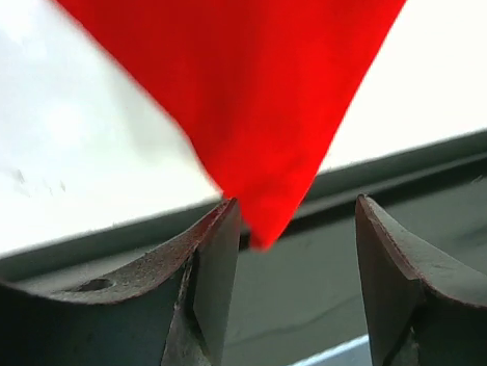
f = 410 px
Lateral offset direction of the red cloth located at 248,16 relative to the TCP: left or right? left
Along the gripper's forward direction, how far do the fingertips have left to the red cloth located at 248,16, in cm? 5.2
